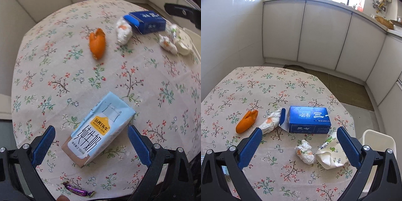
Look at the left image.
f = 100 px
The light-blue milk carton at [99, 131] is approximately 52 mm in width.
The distance from the camera to the light-blue milk carton at [99, 131] is 127 mm.
The depth of the floral tablecloth at [55, 73] is 193 mm.
